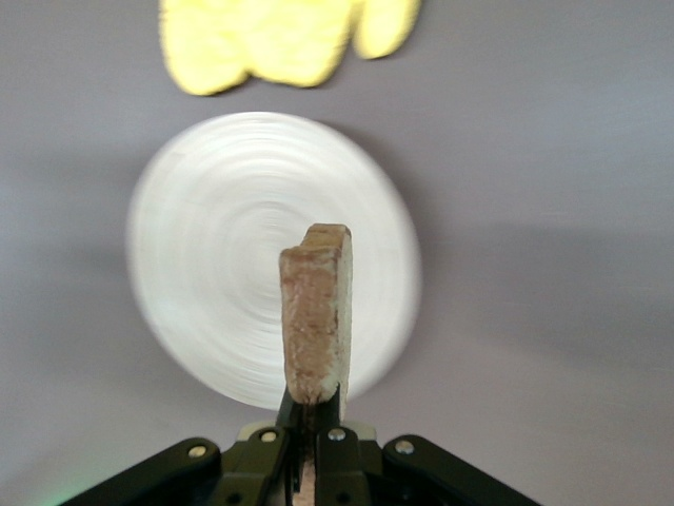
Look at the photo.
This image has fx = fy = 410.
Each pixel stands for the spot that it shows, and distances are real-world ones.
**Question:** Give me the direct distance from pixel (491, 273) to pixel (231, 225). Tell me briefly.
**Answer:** About 262 mm apart.

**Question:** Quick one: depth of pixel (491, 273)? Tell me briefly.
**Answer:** Depth: 379 mm.

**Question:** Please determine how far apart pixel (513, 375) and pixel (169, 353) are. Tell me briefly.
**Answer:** roughly 398 mm

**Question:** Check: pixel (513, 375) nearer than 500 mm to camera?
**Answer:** Yep

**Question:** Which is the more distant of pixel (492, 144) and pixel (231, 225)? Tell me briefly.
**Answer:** Pixel (231, 225), I'd say.

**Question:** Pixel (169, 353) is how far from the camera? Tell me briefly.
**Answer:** 507 mm, roughly.

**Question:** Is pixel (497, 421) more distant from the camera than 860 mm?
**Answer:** Nope

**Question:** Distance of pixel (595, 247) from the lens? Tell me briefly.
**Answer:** The camera is 348 mm from pixel (595, 247).

